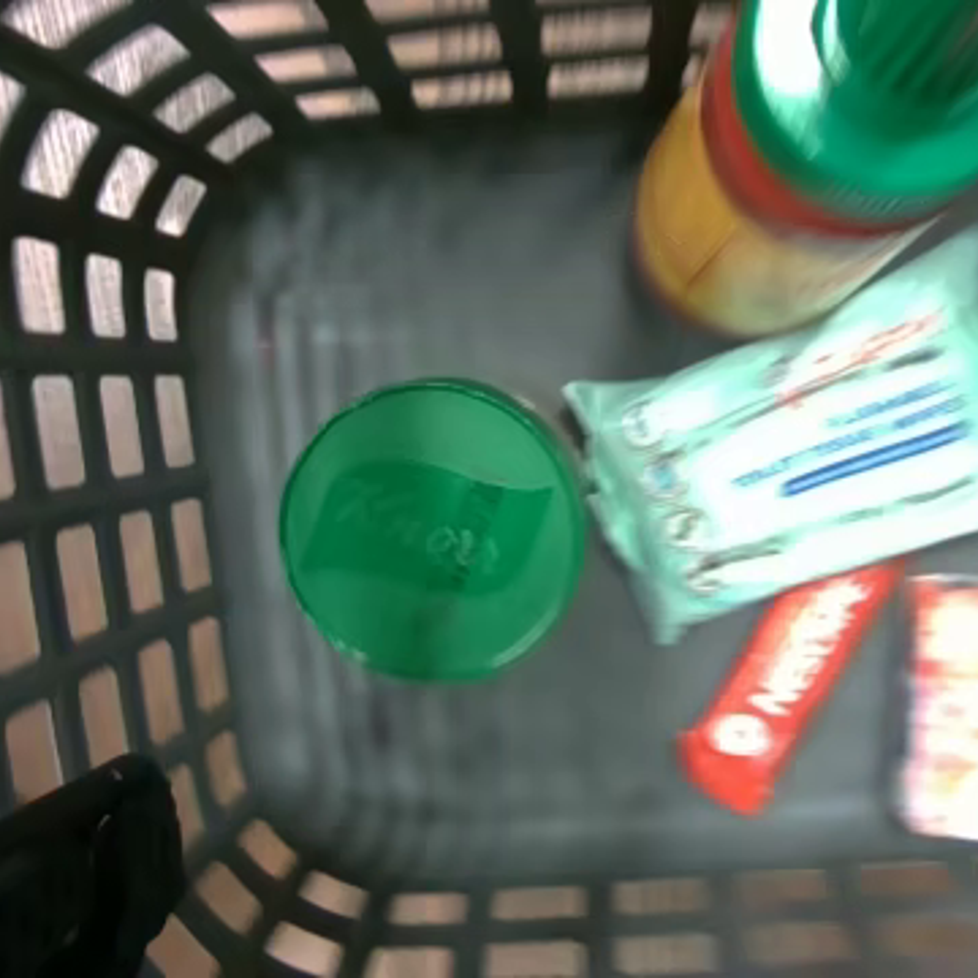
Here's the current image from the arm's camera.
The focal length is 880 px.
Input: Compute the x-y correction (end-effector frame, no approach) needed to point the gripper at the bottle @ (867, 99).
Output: Right by 33 mm and up by 68 mm.
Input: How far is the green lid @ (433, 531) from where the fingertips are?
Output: Around 100 mm.
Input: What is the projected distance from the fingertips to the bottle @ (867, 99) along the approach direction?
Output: Around 45 mm.
